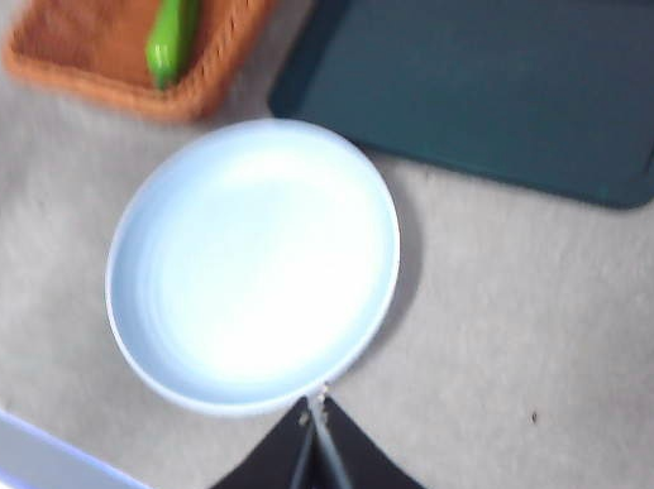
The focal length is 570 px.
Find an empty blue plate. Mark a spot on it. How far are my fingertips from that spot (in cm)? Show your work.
Where the fingertips would meet: pixel (314, 411), depth ≈ 13.4 cm
Empty blue plate: pixel (256, 259), depth ≈ 38.8 cm
Forward = object depth − fingertip depth = 38.8 − 13.4 = 25.4 cm
Right of the fingertips ≈ -4.0 cm
Down from the fingertips ≈ -5.5 cm
Total distance = √(forward² + right² + down²) = √(25.4² + (-4.0)² + (-5.5)²) = 26.3 cm
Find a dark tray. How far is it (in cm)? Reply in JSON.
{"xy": [507, 89], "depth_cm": 37.4}
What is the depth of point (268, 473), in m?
0.093
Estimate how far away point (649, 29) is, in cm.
36.1
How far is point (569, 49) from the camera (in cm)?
37.2
